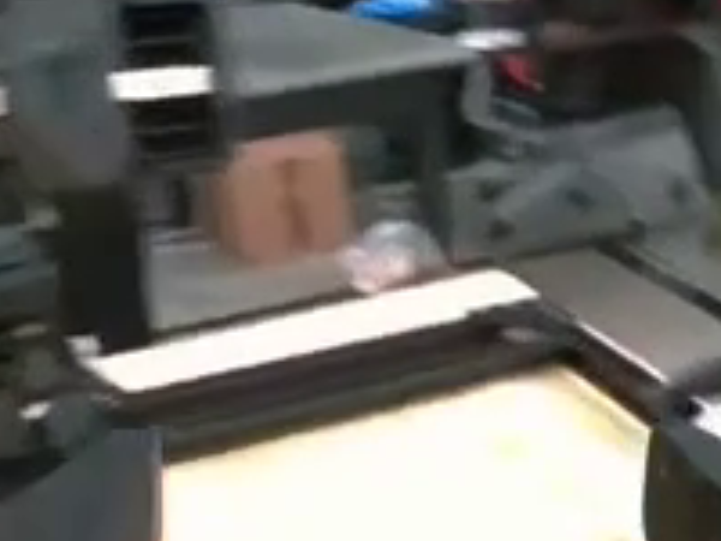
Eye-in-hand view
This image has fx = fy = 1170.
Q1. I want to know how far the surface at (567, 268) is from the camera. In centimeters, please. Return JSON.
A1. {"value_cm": 345.2}

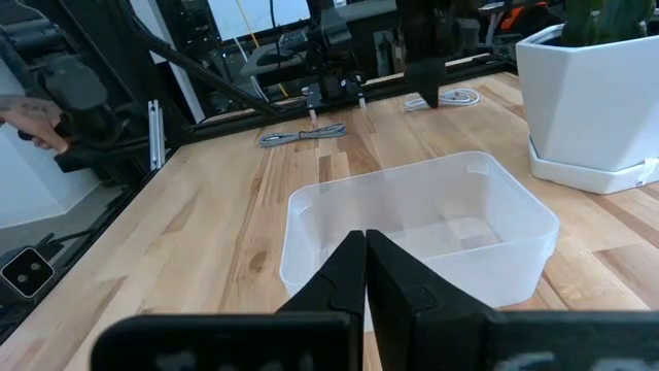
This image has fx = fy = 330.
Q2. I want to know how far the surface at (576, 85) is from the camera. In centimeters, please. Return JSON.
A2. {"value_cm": 28.7}

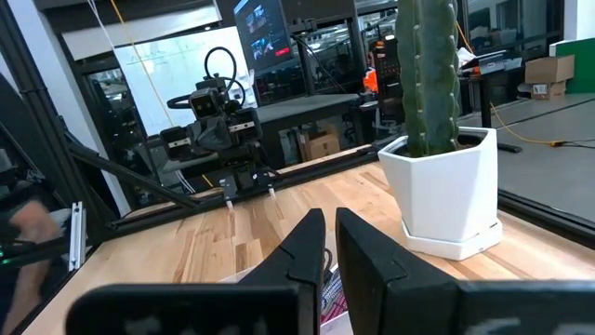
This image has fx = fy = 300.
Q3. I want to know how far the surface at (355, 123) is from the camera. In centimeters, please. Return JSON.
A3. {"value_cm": 315.4}

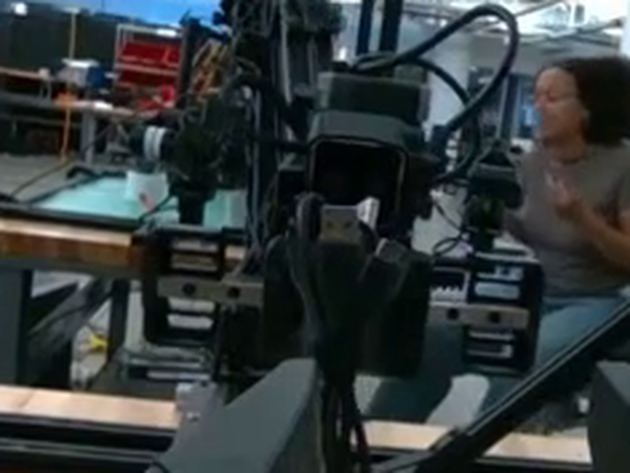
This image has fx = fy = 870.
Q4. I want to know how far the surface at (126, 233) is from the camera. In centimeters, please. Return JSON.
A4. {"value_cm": 179.4}

